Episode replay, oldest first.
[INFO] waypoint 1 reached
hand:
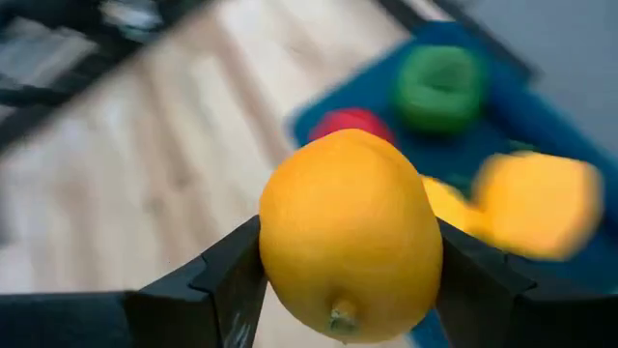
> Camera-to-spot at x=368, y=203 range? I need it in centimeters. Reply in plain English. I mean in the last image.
The camera is 6.7 cm from the spot at x=368, y=203.
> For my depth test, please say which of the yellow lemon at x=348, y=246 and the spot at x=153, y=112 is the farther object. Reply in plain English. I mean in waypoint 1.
I think the spot at x=153, y=112.
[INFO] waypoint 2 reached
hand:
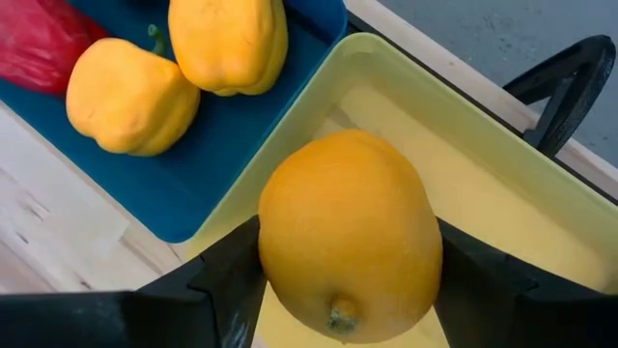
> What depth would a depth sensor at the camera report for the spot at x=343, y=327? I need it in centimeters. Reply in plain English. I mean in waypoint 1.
That's 6.9 cm.
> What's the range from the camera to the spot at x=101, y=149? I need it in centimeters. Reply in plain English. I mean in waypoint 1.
The depth is 52.9 cm.
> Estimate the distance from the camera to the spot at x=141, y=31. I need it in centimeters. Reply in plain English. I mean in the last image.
Maybe 27.2 cm.
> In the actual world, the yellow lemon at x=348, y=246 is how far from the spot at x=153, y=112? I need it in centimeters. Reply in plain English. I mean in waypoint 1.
approx 54.0 cm
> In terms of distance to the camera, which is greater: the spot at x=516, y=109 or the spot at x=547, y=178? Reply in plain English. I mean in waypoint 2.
The spot at x=516, y=109 is the more distant one.
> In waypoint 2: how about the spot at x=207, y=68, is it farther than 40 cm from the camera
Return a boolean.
false
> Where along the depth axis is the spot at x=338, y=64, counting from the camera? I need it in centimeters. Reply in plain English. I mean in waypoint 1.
The spot at x=338, y=64 sits about 41.4 cm away.
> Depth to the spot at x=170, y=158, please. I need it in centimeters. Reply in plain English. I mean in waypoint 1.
That's 46.3 cm.
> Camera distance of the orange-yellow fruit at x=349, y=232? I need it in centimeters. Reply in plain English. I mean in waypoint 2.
The depth is 6.8 cm.
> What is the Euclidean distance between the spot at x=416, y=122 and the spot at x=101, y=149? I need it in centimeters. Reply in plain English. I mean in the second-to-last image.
They're about 51.6 cm apart.
